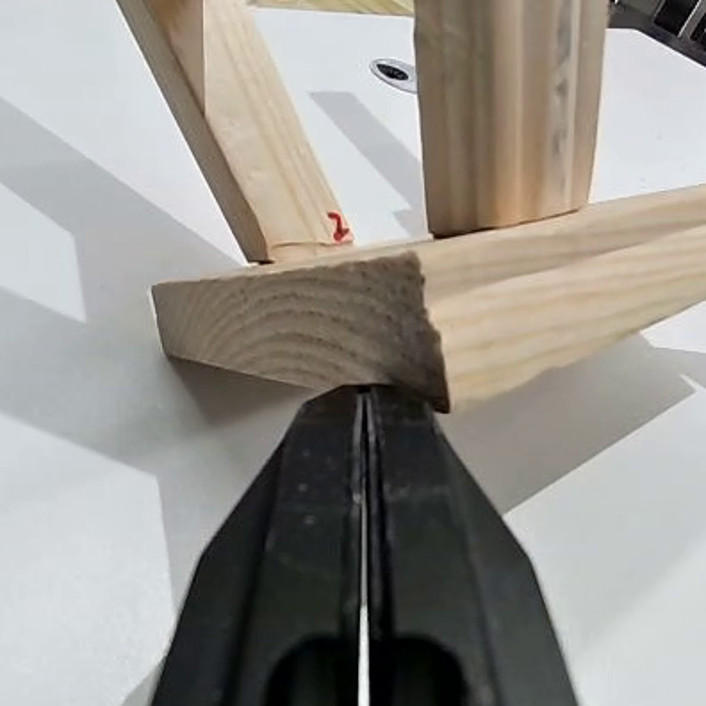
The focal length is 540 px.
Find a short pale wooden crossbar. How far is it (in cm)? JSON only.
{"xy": [532, 277], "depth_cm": 9.1}
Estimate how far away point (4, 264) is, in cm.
19.7
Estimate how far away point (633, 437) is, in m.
0.237
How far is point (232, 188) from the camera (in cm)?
16.7
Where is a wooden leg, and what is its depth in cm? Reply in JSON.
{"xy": [510, 15], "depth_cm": 8.8}
